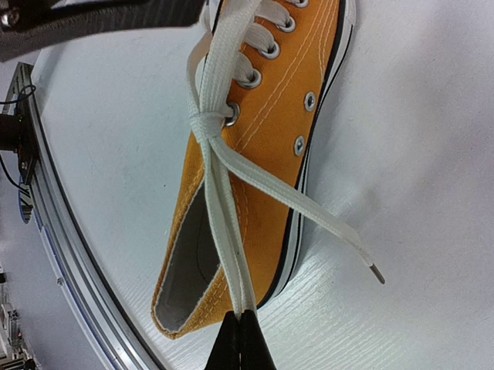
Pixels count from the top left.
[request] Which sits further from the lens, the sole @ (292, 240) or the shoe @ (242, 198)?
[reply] The sole, by depth.
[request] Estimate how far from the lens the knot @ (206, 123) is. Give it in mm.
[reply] The knot @ (206, 123) sits about 90mm away.
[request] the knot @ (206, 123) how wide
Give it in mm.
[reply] 12mm wide.
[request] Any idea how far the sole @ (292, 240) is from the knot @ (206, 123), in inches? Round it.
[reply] I'd say 3in.
